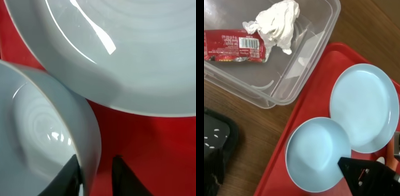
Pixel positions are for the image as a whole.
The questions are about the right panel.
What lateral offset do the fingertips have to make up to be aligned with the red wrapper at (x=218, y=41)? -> Left by 14.5 cm
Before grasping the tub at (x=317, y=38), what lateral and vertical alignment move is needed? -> Right by 0.0 cm, then up by 1.6 cm
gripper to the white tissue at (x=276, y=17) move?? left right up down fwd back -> Left by 6.4 cm, then up by 4.5 cm, then forward by 25.2 cm
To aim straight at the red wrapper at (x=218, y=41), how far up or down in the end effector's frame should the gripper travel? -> Up by 1.6 cm
